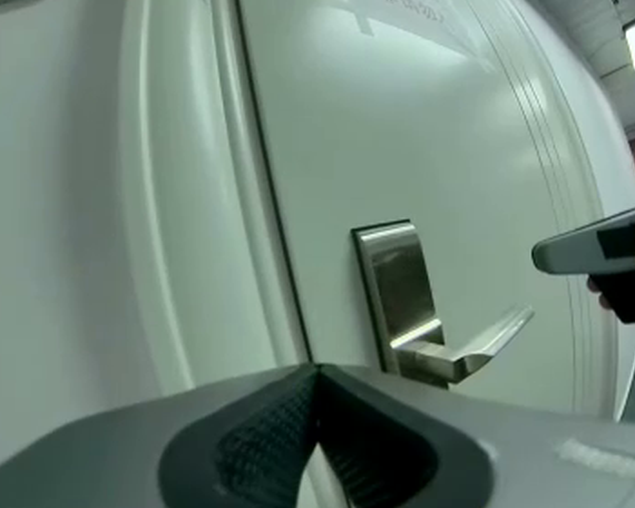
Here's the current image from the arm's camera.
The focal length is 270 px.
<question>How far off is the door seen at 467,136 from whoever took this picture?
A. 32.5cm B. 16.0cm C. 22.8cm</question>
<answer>A</answer>
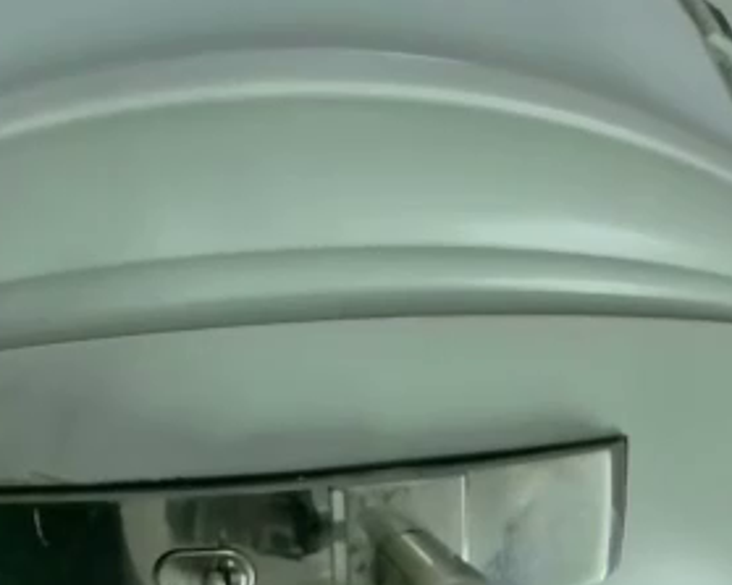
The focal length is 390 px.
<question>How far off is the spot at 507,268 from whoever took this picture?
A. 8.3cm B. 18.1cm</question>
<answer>B</answer>
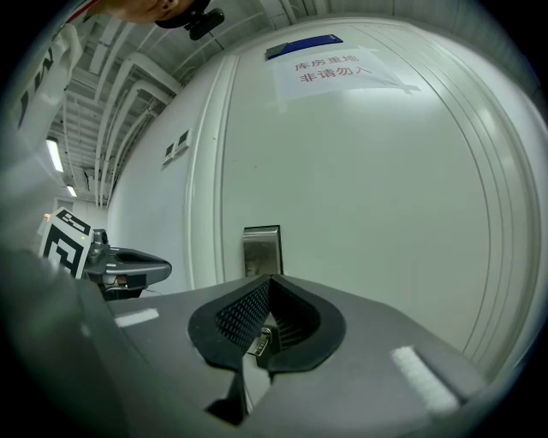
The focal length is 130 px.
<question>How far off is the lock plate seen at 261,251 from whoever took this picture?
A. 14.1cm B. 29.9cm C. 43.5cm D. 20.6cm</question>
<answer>D</answer>
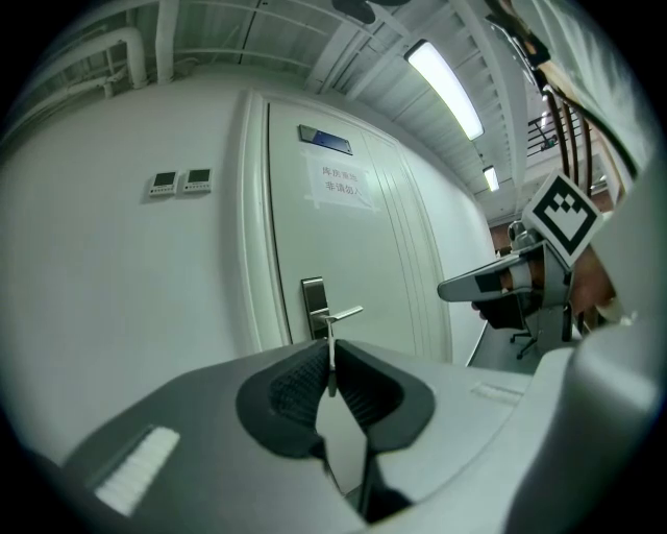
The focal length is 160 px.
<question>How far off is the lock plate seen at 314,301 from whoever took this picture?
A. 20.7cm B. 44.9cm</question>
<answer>B</answer>
